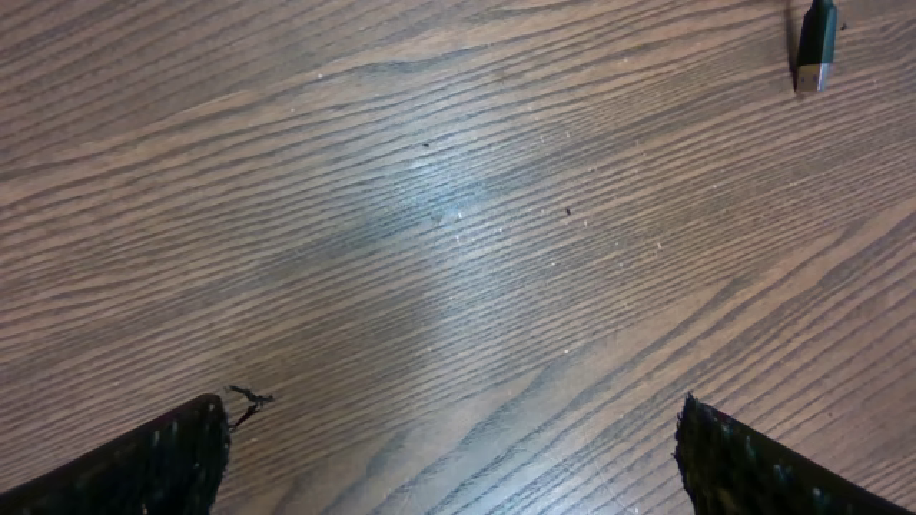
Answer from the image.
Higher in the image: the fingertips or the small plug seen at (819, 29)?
the small plug seen at (819, 29)

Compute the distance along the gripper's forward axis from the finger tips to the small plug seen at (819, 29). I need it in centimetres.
18.1

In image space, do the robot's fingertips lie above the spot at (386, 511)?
yes

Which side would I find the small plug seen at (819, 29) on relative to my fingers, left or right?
right

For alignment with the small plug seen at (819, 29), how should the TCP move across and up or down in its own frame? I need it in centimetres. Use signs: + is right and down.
(17.6, -7.4)

